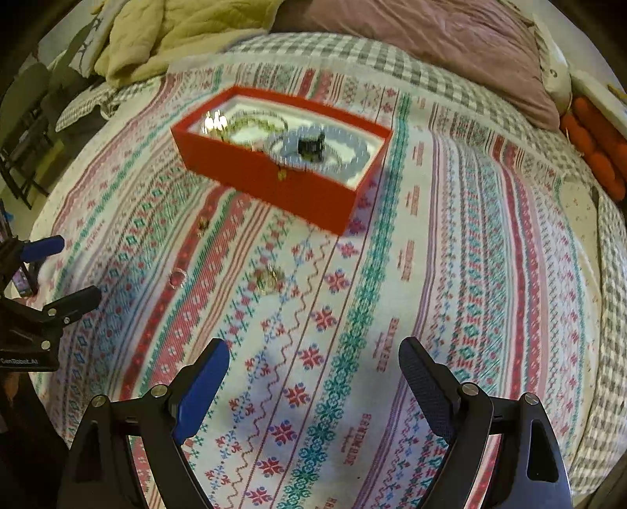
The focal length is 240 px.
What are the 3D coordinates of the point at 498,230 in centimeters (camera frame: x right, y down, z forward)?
(19.4, -4.7, 19.8)

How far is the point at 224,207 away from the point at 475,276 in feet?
0.74

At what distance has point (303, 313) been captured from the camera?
0.17m

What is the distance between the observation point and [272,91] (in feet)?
0.60

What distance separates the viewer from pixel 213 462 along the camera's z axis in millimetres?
117

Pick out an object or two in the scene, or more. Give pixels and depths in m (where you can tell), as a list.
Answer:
- thin clear ring [177,279]
- yellow quilt [176,35]
- green bead string [259,123]
- gold ring [270,279]
- patterned bedspread [450,274]: 0.176 m

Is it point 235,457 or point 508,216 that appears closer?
point 235,457

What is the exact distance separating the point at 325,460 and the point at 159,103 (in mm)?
555

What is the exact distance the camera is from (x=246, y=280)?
17.0 cm

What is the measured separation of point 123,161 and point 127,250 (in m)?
0.15

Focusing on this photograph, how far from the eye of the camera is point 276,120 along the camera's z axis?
0.633 feet

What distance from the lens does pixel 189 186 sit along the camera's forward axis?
19.5 cm

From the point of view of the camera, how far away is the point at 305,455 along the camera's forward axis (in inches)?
4.97

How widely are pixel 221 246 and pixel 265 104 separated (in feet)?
0.49

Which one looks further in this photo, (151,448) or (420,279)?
(420,279)

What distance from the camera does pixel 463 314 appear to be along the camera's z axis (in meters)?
0.16

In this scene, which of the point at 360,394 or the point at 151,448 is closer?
the point at 151,448

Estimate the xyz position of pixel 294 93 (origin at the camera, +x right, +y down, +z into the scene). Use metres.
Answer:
(-0.030, -0.267, 0.281)
